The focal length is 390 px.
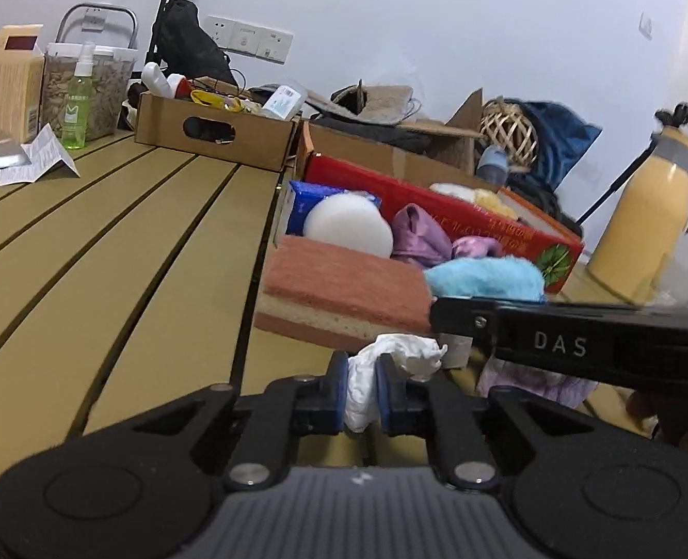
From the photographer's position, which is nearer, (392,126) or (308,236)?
(308,236)

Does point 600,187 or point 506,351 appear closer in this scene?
point 506,351

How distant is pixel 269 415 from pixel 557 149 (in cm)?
107.8

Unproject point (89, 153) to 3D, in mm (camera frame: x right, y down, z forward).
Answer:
(-304, -145, 364)

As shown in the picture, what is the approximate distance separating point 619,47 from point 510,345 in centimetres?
150.5

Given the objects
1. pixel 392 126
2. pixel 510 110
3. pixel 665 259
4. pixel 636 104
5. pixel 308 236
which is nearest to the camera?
pixel 308 236

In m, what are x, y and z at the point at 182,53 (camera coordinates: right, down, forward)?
(-0.365, -0.494, 0.689)

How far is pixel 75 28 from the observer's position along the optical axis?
2.522 feet

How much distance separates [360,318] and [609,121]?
55.83 inches

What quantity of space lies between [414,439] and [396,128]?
1.816 feet

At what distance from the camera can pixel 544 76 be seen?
99.0cm

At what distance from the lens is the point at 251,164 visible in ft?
1.584

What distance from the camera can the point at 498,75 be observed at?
3.242ft

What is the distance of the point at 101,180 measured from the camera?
30.6 cm

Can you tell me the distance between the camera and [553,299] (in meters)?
0.397

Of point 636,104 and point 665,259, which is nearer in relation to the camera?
point 665,259

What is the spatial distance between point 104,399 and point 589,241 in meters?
1.556

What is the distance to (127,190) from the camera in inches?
12.03

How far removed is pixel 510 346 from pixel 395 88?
83.4 centimetres

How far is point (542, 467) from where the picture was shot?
56 millimetres

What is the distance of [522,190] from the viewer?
713 millimetres

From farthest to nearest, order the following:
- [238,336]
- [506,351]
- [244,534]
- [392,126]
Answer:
[392,126], [238,336], [506,351], [244,534]

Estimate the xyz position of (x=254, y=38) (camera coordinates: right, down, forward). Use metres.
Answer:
(-0.258, -0.662, 0.895)
